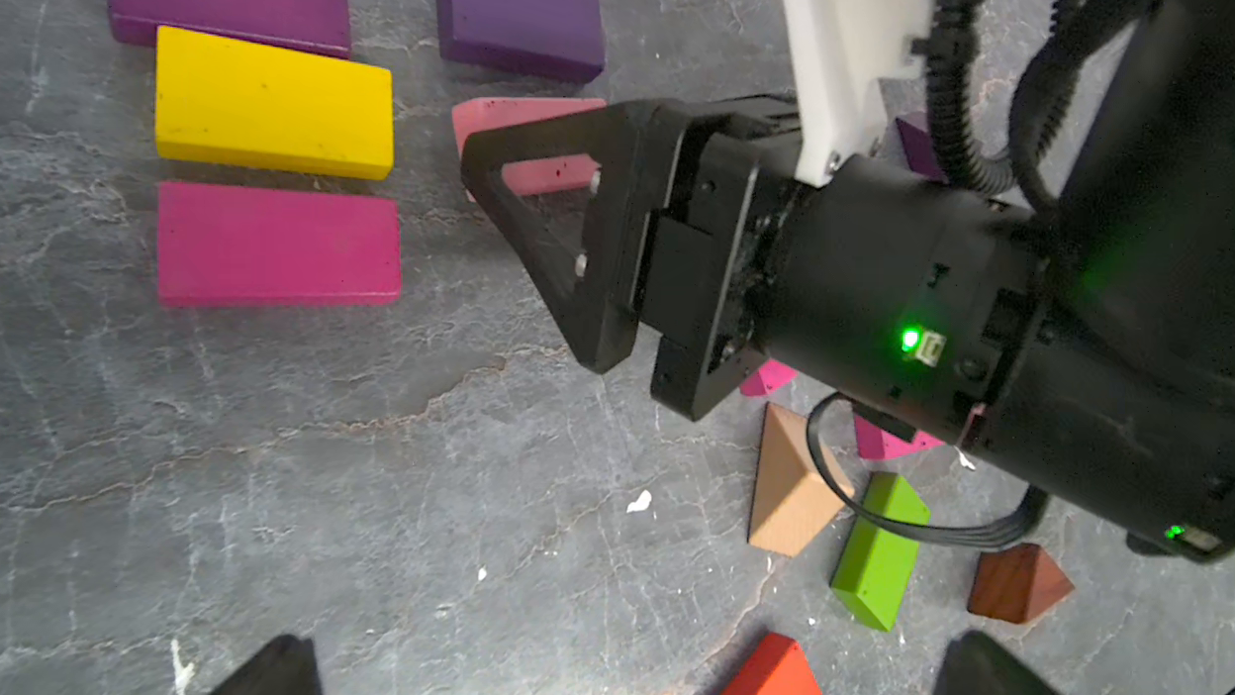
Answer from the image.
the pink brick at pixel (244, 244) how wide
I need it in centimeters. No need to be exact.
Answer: 3
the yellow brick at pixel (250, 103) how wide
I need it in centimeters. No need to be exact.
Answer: 3
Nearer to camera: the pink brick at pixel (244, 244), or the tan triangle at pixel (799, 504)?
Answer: pink brick
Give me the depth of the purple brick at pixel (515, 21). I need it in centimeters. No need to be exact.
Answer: 24
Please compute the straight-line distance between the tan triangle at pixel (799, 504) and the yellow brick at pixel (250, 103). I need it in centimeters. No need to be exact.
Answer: 23
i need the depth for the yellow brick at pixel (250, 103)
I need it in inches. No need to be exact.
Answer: 7
